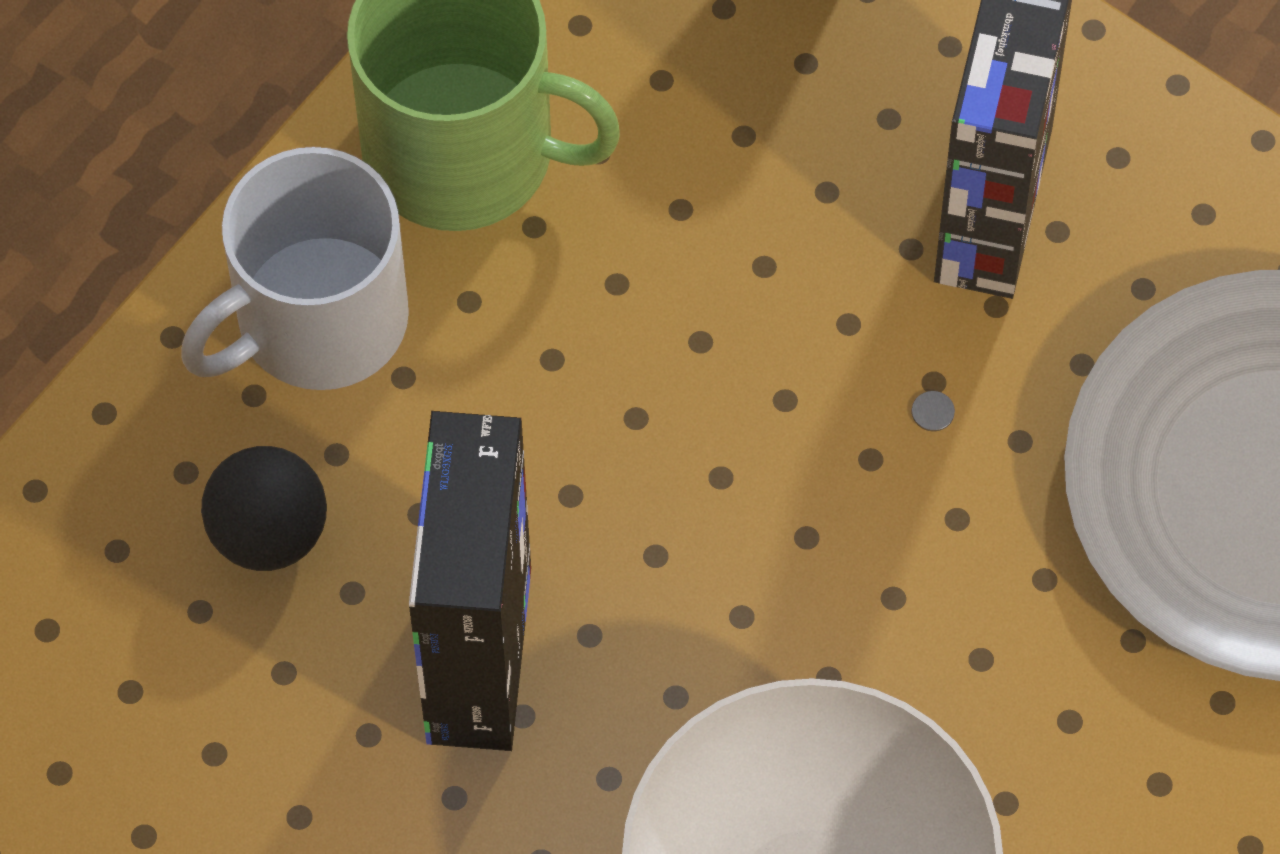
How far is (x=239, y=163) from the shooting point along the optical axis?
3138 mm

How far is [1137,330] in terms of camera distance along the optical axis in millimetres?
2269

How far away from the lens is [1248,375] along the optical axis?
2.277m

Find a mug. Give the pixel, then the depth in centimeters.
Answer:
[461, 77], 234.3 centimeters

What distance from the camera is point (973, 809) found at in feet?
7.038

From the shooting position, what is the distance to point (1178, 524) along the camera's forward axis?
7.368ft

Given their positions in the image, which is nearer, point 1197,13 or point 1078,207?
point 1078,207

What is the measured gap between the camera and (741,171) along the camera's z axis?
7.632 feet

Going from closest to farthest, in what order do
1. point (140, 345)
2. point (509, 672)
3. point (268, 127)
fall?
1. point (509, 672)
2. point (140, 345)
3. point (268, 127)

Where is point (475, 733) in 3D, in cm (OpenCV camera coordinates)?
(-7.3, 13.6, 218.9)

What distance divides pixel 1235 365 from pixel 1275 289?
40 mm

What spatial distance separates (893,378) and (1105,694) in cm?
18.2

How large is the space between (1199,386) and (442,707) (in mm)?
389

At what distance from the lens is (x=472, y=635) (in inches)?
81.96

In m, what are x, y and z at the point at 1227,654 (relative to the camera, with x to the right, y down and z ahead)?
(0.263, 0.102, 2.204)

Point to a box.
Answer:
(471,580)

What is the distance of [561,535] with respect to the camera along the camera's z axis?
7.380 feet

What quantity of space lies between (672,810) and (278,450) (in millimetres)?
244

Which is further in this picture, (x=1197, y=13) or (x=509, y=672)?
(x=1197, y=13)
